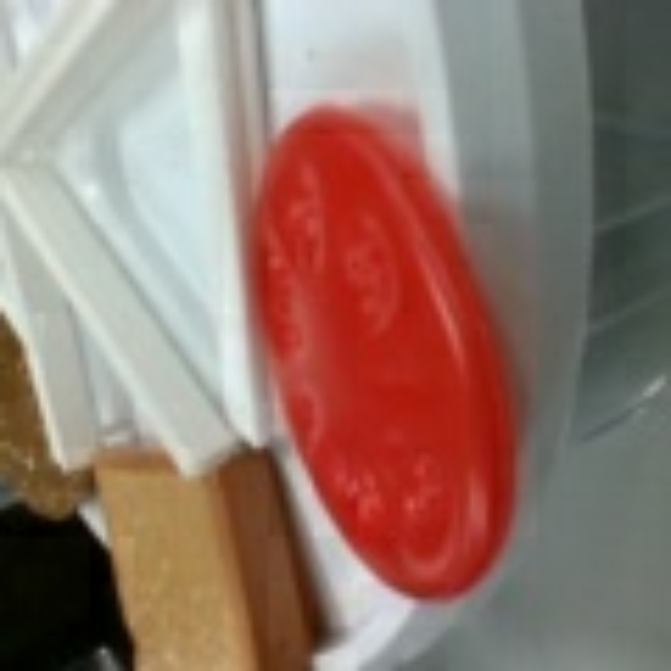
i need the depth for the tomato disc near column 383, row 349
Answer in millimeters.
105 mm
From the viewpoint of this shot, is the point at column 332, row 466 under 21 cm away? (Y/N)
Y
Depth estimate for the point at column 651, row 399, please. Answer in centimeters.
20.7 cm
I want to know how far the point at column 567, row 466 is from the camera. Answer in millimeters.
241 mm
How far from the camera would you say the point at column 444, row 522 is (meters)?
0.102 m
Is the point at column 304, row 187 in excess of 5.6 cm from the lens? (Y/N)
Y
